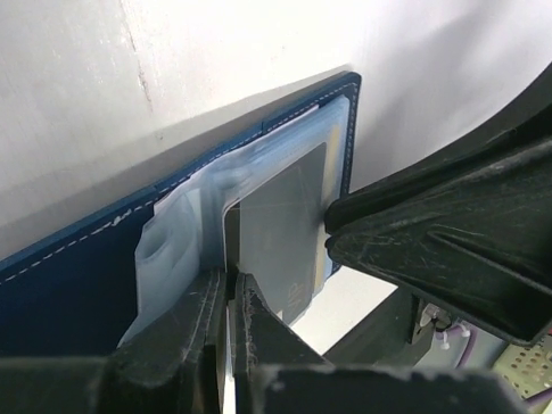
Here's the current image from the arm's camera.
If you were moving the card holder at [59, 298] instead, would you move it left or right, as the camera sees it, to put it dead centre?
(A) left
(B) right
(B) right
Suppose a half-photo thumbnail must include the part of the card holder at [59, 298]. Which half, right or left, should it show?
(A) left
(B) right
(A) left
